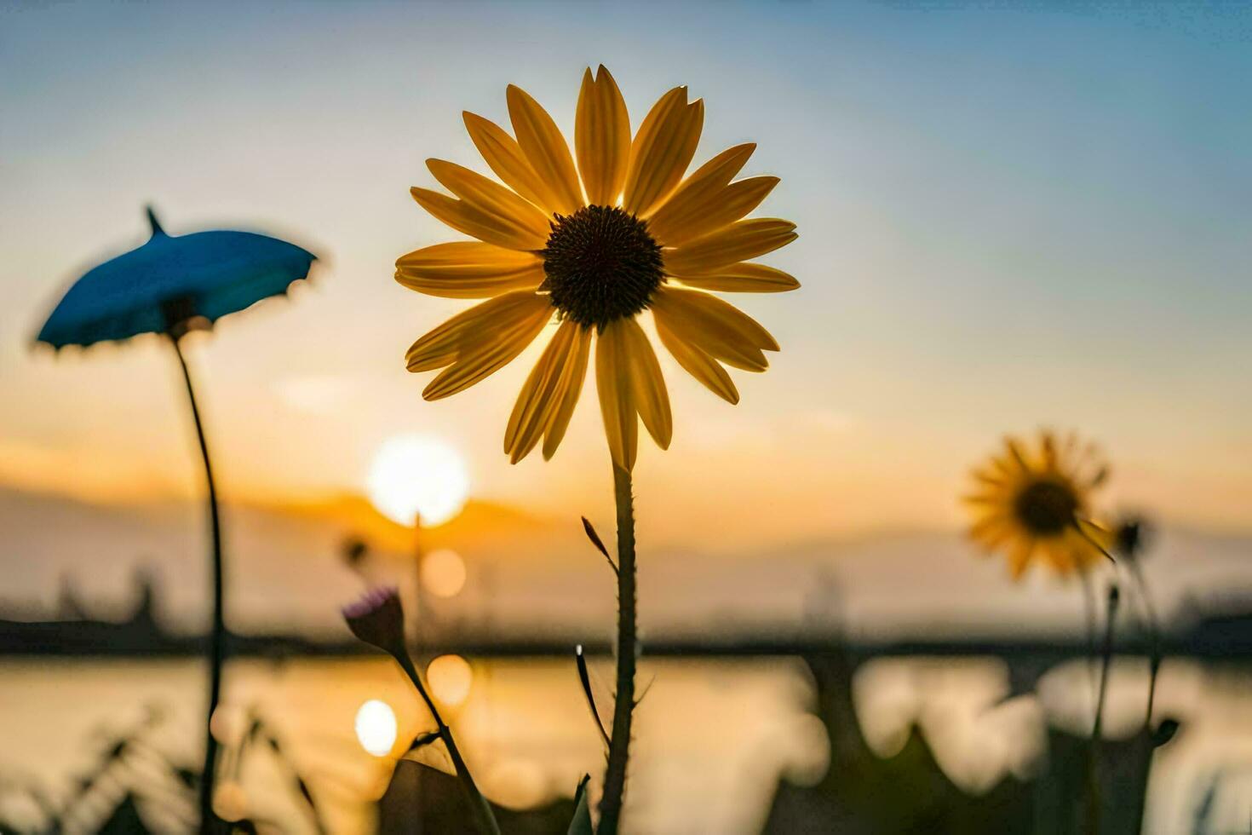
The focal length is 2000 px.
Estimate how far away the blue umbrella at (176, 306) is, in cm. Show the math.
Edges: (305, 249), (199, 832)
True size ≈ 12.8 cm
Apparent size = √((305 - 199)² + (832 - 249)²) = 593 px
Depth = focal length × true size / apparent size = 2000 × 12.8 / 593 = 43.2 cm
